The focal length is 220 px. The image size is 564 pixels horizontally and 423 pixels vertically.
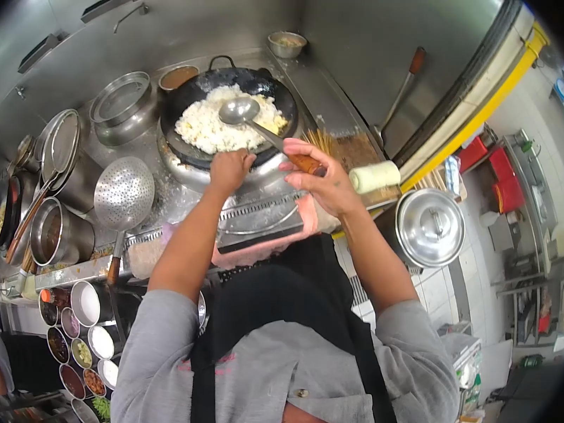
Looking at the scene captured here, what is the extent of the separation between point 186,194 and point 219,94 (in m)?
0.38

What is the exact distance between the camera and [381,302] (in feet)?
1.18

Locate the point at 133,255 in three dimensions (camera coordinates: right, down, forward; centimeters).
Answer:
(-44.6, 13.2, 53.4)

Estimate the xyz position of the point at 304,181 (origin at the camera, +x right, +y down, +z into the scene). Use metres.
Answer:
(0.033, -0.044, 0.316)

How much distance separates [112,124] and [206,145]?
513mm

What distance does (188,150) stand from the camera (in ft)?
1.89

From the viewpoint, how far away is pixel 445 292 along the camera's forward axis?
52.82 inches

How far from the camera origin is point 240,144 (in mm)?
637

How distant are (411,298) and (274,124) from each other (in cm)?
59.6

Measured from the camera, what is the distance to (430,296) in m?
1.33

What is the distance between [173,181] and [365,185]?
2.089 ft

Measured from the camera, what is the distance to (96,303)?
0.42m

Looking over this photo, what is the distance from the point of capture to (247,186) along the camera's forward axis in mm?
667

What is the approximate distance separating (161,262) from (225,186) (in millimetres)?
213

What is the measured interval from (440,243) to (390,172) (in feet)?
1.50

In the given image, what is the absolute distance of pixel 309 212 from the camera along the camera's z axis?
62.9cm

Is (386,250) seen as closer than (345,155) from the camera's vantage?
Yes

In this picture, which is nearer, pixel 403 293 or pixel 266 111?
pixel 403 293

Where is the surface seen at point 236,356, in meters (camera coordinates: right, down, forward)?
(-0.047, 0.160, 0.197)

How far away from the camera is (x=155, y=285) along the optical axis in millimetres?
297
